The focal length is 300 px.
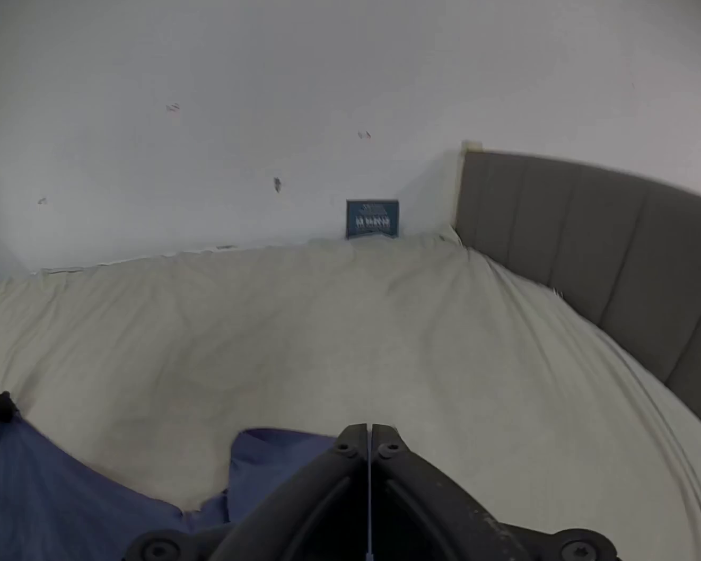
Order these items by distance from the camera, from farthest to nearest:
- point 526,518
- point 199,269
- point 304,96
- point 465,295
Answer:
point 304,96, point 199,269, point 465,295, point 526,518

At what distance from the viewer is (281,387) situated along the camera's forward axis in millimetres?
350

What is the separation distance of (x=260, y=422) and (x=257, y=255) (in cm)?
58.1

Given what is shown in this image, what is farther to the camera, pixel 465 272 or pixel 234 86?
pixel 234 86

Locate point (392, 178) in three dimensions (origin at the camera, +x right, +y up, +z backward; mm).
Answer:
(133, 336, -954)

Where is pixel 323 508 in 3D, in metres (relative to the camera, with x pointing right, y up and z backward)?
(-0.008, -0.055, -0.059)

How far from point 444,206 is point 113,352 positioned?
1.03 metres

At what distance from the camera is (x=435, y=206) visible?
1.01 meters

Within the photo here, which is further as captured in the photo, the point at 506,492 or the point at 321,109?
the point at 321,109

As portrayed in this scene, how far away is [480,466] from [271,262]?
2.119 feet

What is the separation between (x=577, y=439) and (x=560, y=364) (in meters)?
0.13

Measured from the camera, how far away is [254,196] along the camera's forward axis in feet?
2.98

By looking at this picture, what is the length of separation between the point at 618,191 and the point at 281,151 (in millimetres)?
864

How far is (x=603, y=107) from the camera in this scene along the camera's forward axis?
2.943ft

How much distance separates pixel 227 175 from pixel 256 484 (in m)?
0.88

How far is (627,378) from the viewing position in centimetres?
27.7

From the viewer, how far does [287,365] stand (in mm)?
388

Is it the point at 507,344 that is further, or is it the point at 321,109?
the point at 321,109

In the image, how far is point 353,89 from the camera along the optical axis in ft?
2.69

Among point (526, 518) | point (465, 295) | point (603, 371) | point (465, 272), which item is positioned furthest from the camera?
point (465, 272)

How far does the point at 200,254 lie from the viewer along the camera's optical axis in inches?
32.40

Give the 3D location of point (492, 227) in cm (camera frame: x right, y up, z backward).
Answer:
(36.1, 14.1, -70.9)

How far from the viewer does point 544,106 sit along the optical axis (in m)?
0.89
